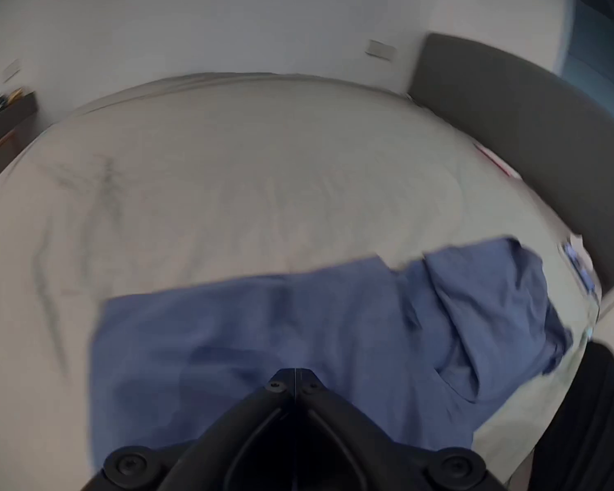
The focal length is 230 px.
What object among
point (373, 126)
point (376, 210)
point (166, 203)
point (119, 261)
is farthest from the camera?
point (373, 126)

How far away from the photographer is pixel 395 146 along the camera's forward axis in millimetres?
447

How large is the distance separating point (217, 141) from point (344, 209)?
0.246 meters

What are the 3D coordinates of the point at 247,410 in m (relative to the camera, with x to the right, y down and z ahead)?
(-0.020, 0.055, 0.063)

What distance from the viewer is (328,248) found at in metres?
0.212

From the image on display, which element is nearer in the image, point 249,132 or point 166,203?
point 166,203

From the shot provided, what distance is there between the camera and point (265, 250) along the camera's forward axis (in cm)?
20.0

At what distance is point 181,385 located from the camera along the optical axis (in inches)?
4.29

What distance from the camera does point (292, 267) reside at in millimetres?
191

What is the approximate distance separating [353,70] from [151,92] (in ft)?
3.435

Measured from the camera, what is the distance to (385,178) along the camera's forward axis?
0.330 metres

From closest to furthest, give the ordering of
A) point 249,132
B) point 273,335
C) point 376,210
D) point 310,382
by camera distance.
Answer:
point 310,382
point 273,335
point 376,210
point 249,132

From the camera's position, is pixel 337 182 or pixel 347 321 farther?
pixel 337 182

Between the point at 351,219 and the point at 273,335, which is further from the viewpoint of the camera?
the point at 351,219

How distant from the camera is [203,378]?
11.4 centimetres

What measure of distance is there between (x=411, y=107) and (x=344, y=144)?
0.858 metres

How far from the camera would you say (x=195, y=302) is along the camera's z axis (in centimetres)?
14.7

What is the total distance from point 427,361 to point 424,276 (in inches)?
3.25

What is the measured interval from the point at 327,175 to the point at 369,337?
224mm

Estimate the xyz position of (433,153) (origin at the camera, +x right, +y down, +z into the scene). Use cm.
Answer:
(29.9, -22.4, 48.2)

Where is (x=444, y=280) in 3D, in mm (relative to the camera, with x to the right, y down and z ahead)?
(129, 30, 192)

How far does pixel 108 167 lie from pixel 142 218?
0.625 ft

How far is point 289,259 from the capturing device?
196 millimetres
